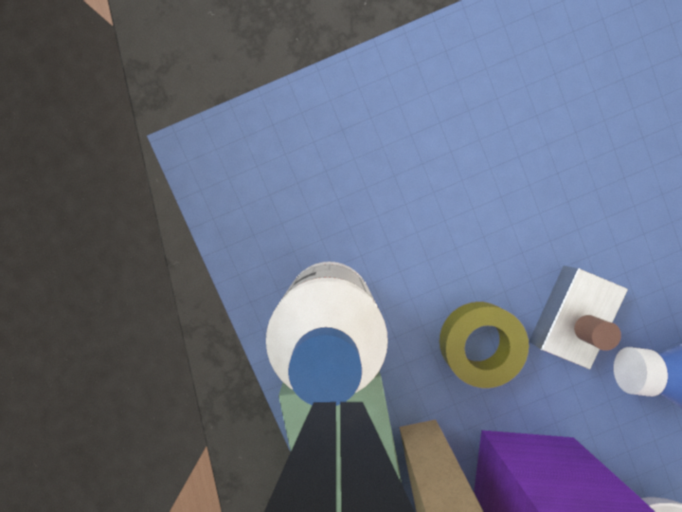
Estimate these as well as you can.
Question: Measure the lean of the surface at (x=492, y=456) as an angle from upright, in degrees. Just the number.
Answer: 0

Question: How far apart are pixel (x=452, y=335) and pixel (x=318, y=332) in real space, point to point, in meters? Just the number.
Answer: 0.146

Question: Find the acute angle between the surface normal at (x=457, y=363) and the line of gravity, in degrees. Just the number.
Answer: 0

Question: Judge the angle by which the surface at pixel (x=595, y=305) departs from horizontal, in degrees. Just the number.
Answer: 0

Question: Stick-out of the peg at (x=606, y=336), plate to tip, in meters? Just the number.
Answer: 0.020

